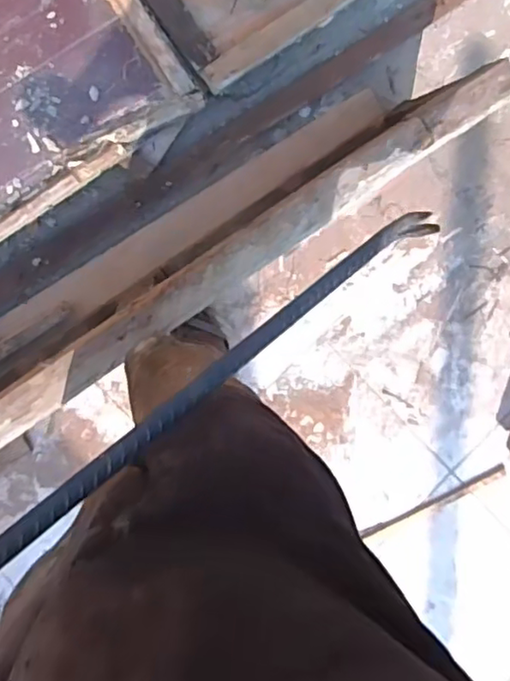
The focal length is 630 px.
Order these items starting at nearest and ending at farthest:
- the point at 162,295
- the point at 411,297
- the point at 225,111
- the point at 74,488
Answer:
the point at 74,488 < the point at 162,295 < the point at 225,111 < the point at 411,297

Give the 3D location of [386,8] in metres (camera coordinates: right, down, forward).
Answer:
(0.268, -0.682, 1.195)

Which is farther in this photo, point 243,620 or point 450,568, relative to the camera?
point 450,568

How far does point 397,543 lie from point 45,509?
1.064 metres

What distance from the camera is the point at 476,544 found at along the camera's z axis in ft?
4.549

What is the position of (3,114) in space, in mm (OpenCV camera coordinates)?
(-444, -401, 1040)

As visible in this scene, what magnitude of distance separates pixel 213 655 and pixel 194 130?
3.398ft

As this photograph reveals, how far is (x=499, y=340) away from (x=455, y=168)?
1.234 feet

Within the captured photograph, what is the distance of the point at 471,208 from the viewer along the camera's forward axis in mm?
1275

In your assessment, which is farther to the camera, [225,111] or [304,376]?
[304,376]

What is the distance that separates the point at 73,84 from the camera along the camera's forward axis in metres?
1.050

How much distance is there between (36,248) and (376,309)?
27.69 inches

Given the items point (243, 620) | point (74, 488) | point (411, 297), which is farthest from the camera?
point (411, 297)

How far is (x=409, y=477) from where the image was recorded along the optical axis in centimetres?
138.9

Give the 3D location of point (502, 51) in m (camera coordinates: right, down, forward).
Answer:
(0.507, -0.595, 1.217)

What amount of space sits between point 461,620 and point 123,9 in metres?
1.390

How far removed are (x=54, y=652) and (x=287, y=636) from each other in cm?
14.0

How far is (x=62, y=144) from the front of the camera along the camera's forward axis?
1068 mm

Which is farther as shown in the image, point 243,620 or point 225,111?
point 225,111

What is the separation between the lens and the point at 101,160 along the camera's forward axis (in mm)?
1052

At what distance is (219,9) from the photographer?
106.4cm

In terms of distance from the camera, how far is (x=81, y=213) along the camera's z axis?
47.53 inches

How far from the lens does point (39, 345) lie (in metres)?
1.194
